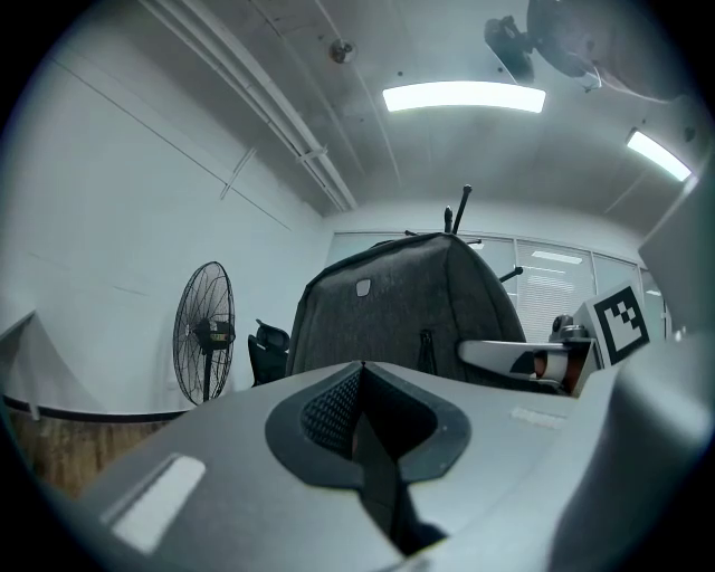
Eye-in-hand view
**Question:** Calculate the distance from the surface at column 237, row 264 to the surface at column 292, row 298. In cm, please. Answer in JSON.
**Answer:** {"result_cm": 74.9}

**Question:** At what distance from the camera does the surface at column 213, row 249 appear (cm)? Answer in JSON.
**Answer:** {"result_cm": 112.0}

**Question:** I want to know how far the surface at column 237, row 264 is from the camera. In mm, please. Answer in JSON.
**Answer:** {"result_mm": 1322}

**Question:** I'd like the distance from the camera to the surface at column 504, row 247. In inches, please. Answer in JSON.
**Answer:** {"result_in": 56.1}

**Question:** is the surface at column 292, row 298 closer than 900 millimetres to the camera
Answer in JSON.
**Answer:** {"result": false}

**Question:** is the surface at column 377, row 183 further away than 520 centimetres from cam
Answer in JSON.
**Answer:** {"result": false}

